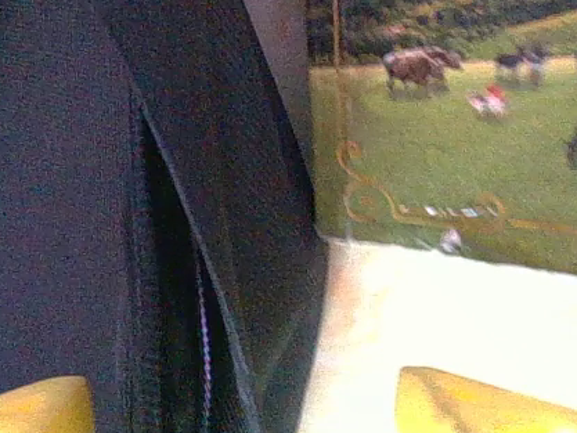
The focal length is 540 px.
Of the two, the spot at pixel (377,43) and the spot at pixel (388,375), the farther is the spot at pixel (388,375).
The camera sees the spot at pixel (566,140) at a depth of 93 millimetres.
Relative to the camera, the spot at pixel (538,93) sits at a depth of 93 millimetres.
Taking depth into account, the spot at pixel (462,6) and the spot at pixel (338,101) are 31 millimetres apart.
Judging by eye, the spot at pixel (338,101) is 115 millimetres from the camera.
Judging by eye, the spot at pixel (462,6) is 96 millimetres from the camera.
The estimated distance from the spot at pixel (566,140) to the spot at pixel (538,93) is 9 millimetres.
